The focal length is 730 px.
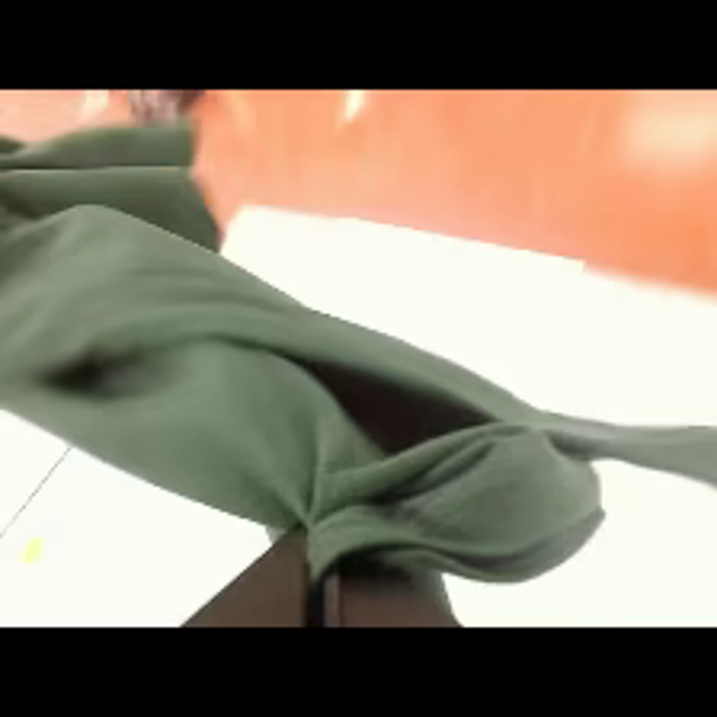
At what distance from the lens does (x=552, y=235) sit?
0.728 m

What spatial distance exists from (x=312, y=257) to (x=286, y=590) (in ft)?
2.476

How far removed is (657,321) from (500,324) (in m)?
0.136

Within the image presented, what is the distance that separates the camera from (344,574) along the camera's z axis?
0.159 metres

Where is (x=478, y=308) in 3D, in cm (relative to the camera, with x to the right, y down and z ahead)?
(16.6, -8.9, 72.8)

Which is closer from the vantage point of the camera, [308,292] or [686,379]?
[686,379]

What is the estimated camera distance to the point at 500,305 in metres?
0.720

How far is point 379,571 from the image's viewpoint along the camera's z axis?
15.6 cm

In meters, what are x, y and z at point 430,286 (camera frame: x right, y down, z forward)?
(0.125, -0.117, 0.769)

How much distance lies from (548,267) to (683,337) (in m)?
0.147

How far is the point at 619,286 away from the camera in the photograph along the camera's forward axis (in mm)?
678

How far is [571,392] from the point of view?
0.641 meters

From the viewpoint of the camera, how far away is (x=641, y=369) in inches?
24.91

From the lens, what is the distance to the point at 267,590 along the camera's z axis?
145 mm

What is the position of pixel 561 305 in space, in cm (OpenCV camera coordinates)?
(23.7, -8.8, 69.5)

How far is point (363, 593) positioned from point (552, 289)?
61.8cm

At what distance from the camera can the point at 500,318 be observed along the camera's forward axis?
2.334ft

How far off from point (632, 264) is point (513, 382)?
161 mm
